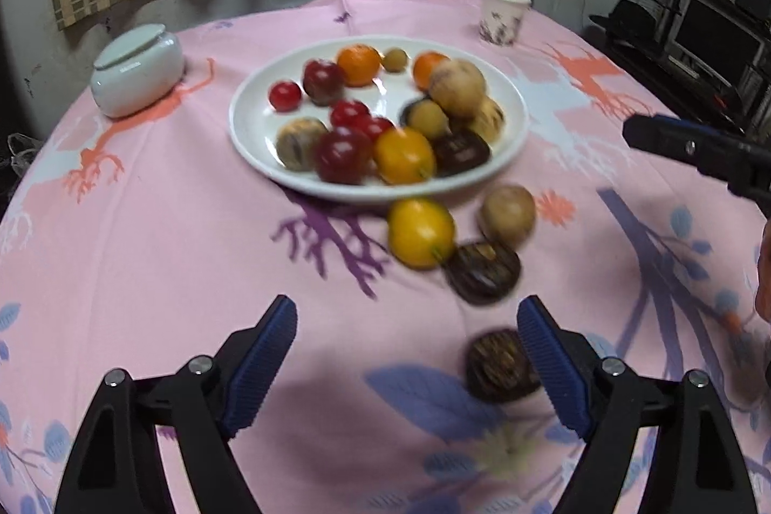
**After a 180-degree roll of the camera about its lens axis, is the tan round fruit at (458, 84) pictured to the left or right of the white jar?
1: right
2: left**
2

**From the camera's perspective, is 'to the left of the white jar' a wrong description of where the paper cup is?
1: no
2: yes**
2

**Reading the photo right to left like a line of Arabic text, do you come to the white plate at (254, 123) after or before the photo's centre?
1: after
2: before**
1

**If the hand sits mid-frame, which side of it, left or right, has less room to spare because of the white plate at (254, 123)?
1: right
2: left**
2

